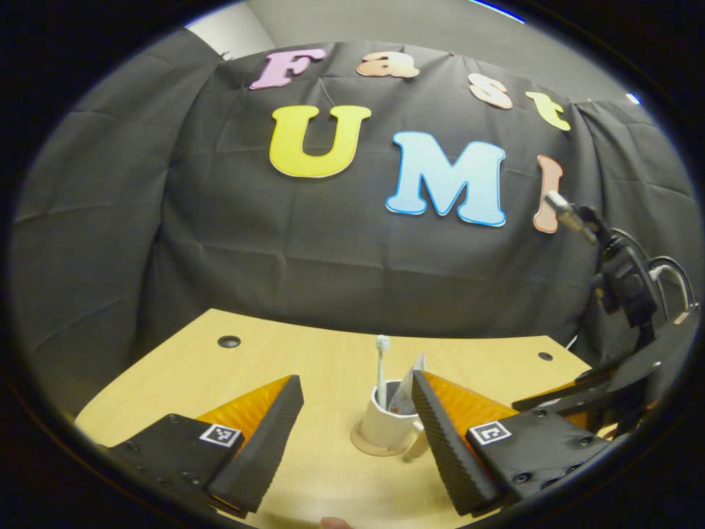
the coaster at column 367, row 447 distance from lens: 0.248 meters
range the coaster at column 367, row 447 to point column 204, row 123: 1.225 meters
point column 501, row 123 camera range: 0.589 meters
point column 402, row 299 depth from viewpoint: 0.733 meters
3D distance between point column 501, row 123 and point column 279, row 272: 1.021 meters
point column 279, row 272 camera distance: 0.728 meters
lens-to-point column 204, row 123 distance: 0.646 meters
point column 186, row 205 camera depth: 0.690 meters
